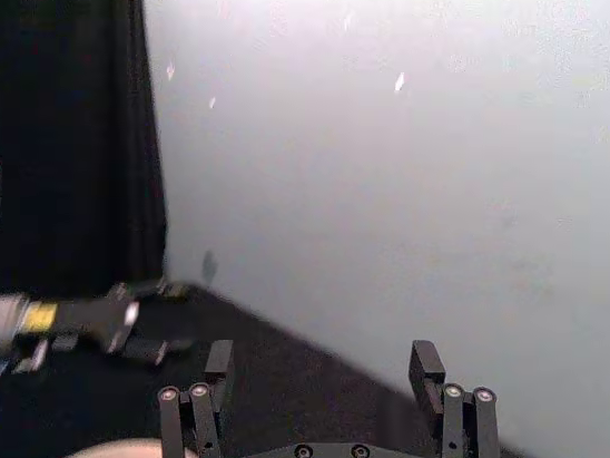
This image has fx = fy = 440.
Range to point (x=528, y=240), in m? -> 0.397 m
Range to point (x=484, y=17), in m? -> 0.397 m
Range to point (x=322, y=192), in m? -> 0.601 m
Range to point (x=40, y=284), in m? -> 0.918 m
